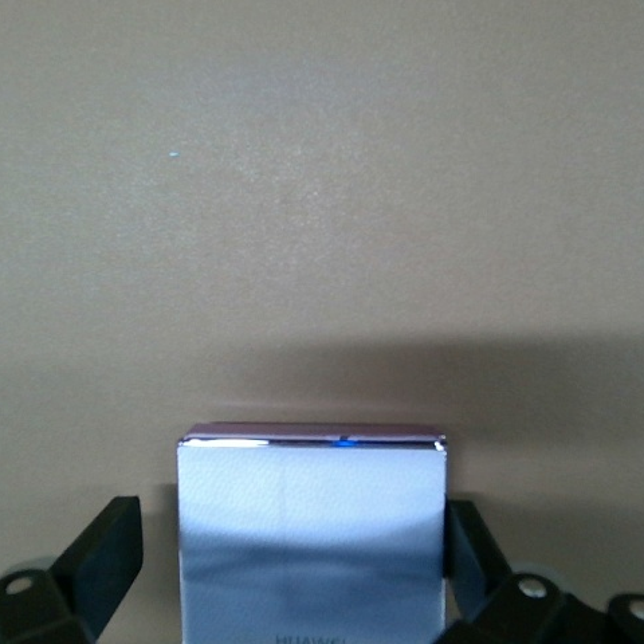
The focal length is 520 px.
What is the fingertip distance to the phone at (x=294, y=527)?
1.1 in
